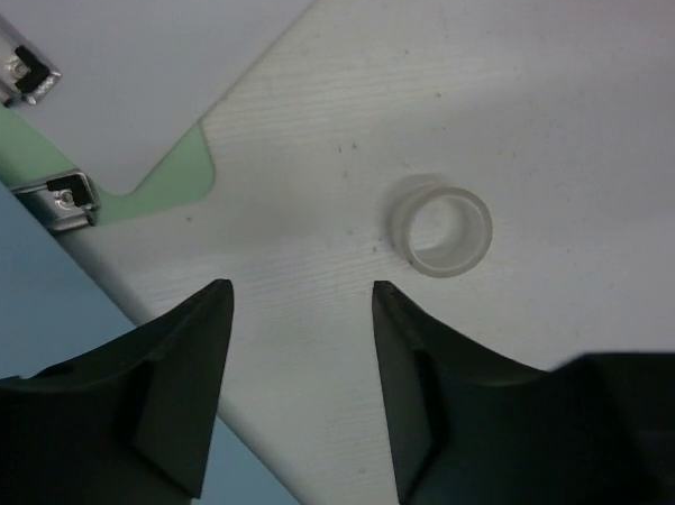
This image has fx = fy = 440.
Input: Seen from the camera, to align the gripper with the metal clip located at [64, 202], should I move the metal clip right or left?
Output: Right.
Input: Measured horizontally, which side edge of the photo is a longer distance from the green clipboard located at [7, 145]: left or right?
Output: Right.
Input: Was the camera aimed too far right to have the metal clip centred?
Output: Yes.
